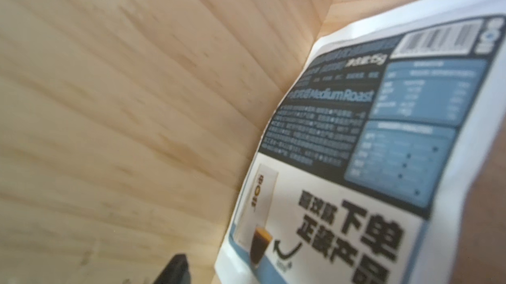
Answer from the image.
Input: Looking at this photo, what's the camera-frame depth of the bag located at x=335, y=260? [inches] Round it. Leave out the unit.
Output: 4
